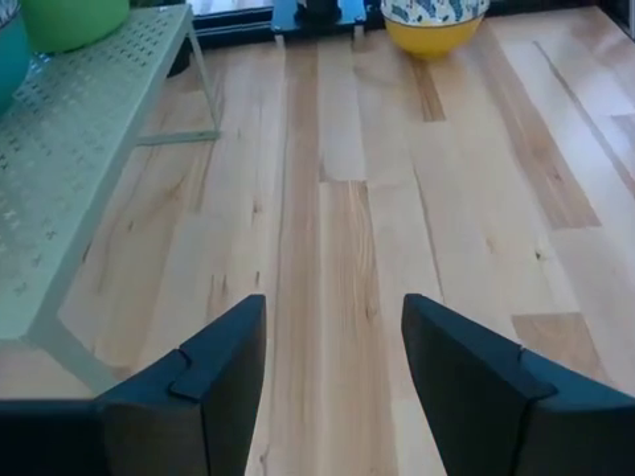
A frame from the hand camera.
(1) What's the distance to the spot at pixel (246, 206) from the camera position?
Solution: I'd say 390 millimetres.
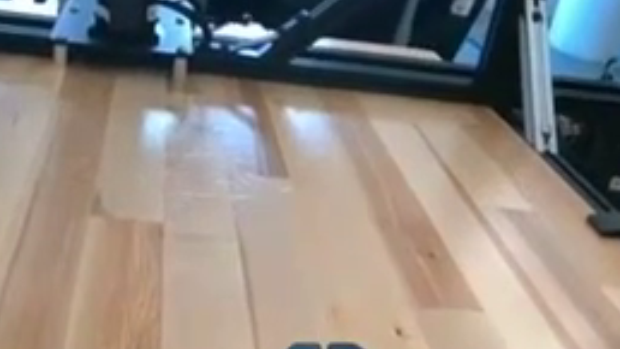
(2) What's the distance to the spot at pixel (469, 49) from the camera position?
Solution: I'd say 791 millimetres.
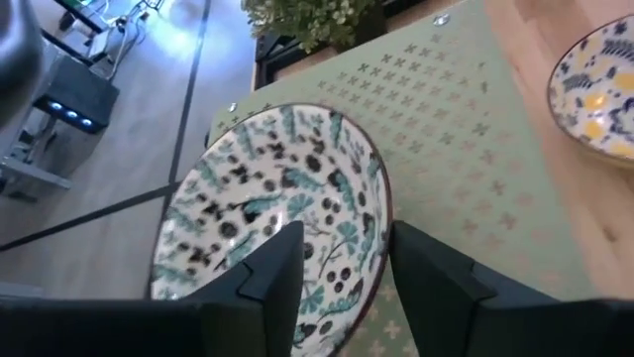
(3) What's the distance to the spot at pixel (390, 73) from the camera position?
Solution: I'd say 200 millimetres.
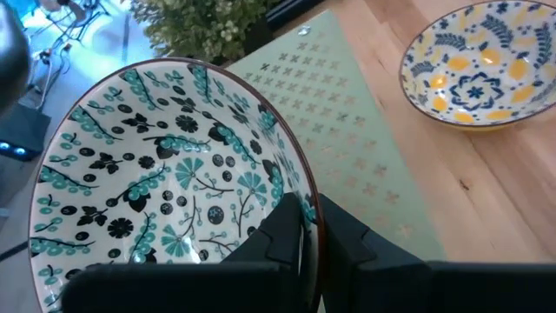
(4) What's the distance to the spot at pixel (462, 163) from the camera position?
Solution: I'd say 250 millimetres.
